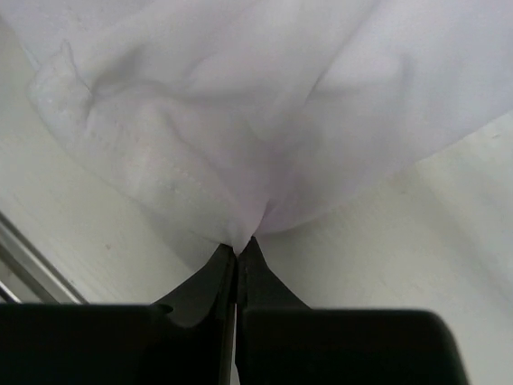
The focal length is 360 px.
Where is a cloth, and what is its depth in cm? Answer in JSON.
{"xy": [238, 164], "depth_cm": 14.5}
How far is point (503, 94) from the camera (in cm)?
11.8
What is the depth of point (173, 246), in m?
0.166
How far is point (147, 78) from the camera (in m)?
0.140
